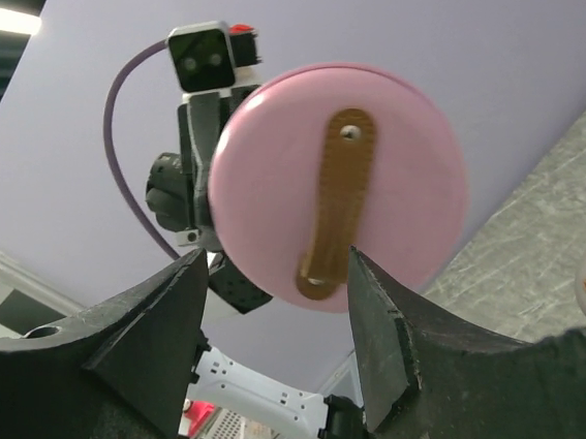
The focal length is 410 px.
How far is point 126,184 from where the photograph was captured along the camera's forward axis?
0.701 m

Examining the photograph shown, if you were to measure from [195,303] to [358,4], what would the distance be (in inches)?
26.68

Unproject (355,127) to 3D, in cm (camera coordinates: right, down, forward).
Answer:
(2.2, -3.3, 14.6)

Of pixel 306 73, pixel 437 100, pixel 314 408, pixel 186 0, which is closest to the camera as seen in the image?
pixel 306 73

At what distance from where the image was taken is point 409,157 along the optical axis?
15.0cm

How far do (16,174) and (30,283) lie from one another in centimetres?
21.9

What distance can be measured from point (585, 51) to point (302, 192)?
30.96 inches

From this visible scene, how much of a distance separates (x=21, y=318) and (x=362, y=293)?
105.2 centimetres

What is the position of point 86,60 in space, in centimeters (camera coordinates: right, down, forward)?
(-36.3, -28.0, 69.8)

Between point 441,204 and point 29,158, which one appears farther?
point 29,158

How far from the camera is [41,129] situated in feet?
2.417

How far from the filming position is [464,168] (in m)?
0.155

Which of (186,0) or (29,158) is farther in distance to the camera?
(29,158)

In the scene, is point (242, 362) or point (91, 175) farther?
point (242, 362)

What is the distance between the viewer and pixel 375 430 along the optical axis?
0.326 feet

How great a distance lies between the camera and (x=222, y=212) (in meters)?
0.165

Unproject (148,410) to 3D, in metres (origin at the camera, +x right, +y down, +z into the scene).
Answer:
(-0.032, 0.042, 0.091)

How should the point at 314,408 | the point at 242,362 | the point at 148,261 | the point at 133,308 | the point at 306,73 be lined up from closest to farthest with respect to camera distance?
the point at 133,308 < the point at 306,73 < the point at 314,408 < the point at 148,261 < the point at 242,362

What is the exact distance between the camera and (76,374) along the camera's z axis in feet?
0.201

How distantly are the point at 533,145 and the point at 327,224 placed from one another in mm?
741

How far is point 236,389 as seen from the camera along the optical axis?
21.66 inches

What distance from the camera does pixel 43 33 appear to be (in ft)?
2.246

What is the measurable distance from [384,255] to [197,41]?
0.645 ft
